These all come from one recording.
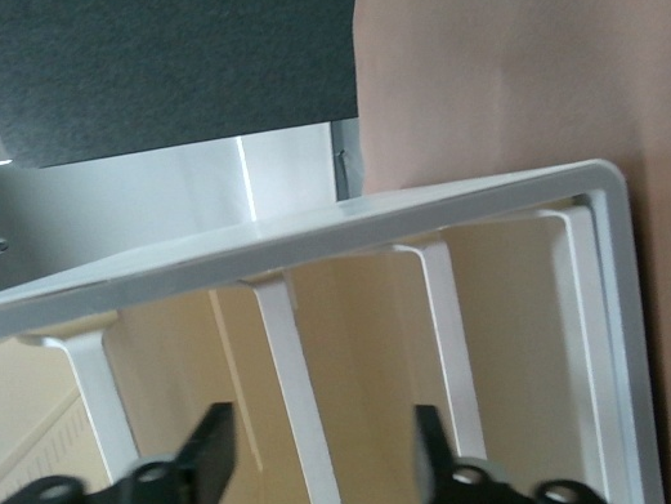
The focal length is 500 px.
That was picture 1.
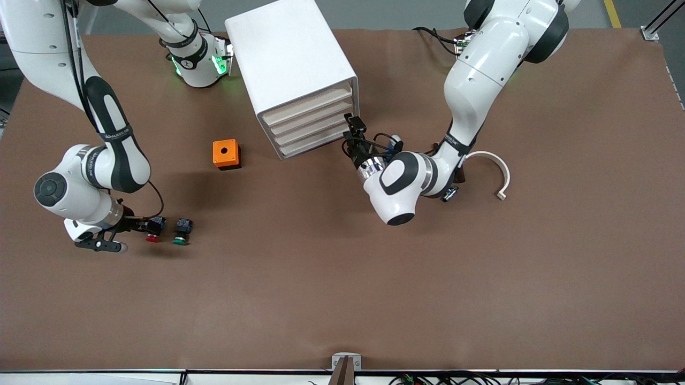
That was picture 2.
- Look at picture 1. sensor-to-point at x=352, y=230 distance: 0.19 m
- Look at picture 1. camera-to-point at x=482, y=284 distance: 0.28 m
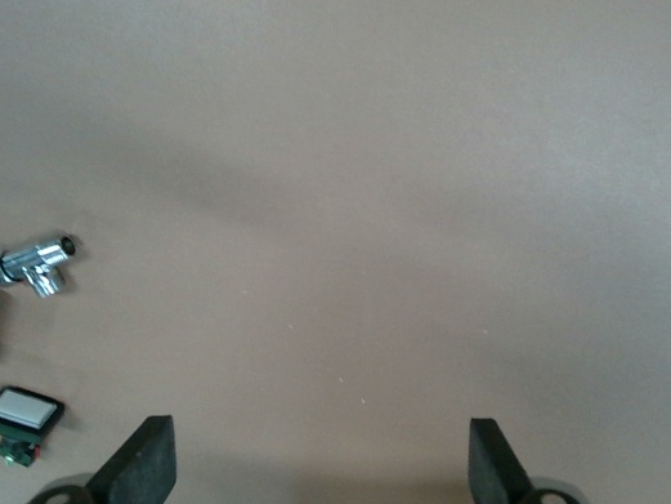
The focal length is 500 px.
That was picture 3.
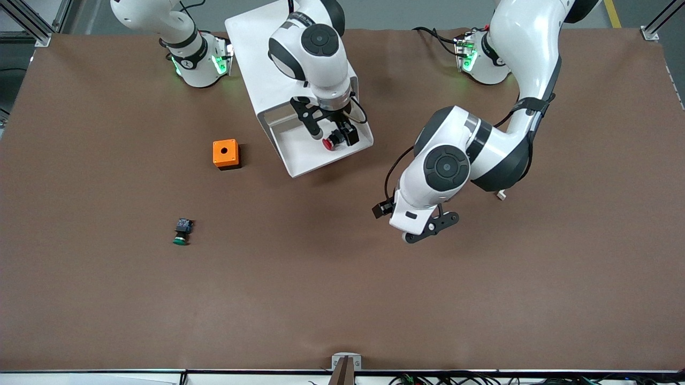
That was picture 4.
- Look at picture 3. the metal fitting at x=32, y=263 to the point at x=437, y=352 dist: 0.30 m
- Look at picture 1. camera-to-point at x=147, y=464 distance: 0.12 m
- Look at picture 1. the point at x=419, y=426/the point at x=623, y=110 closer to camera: the point at x=419, y=426
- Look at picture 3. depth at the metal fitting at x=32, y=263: 0.35 m
